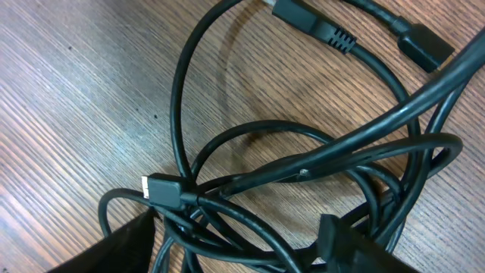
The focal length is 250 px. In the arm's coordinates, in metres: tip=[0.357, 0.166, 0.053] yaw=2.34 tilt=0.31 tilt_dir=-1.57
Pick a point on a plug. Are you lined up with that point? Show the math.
Plug: pixel (421, 45)
Spot straight below the gripper: (246, 210)
Offset right in the picture: about 0.075 m
Offset up in the picture: about 0.071 m
Picture right, in the arm's axes = (cos(yaw), sin(yaw)) = (cos(2.34), sin(2.34)) = (-0.696, 0.718)
Picture up, in the arm's axes = (-sin(yaw), cos(yaw)) = (-0.718, -0.696)
Move = offset right * picture right + offset up * picture up = 0.075 * (-0.696, 0.718) + 0.071 * (-0.718, -0.696) = (-0.103, 0.004) m
New position = tip + move = (0.357, 0.166) + (-0.103, 0.004) = (0.254, 0.170) m
Distance to move = sqrt((-0.103)^2 + 0.004^2) = 0.103 m
Lined up (within 0.02 m)? 0.103 >= 0.02, so no
